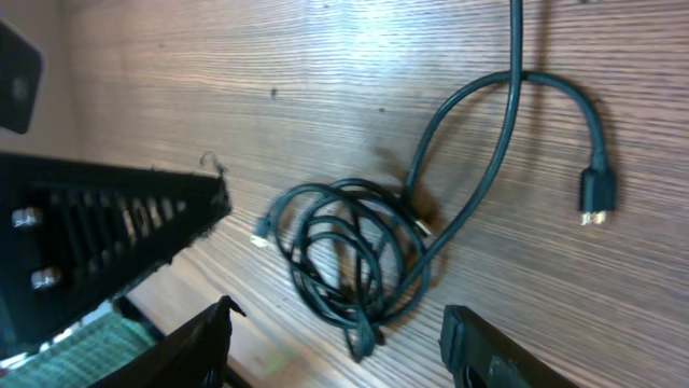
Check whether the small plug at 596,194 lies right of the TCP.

yep

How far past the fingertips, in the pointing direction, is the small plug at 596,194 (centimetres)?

roughly 7.9 cm

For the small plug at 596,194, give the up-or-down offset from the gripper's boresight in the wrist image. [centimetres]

up by 0.2 cm

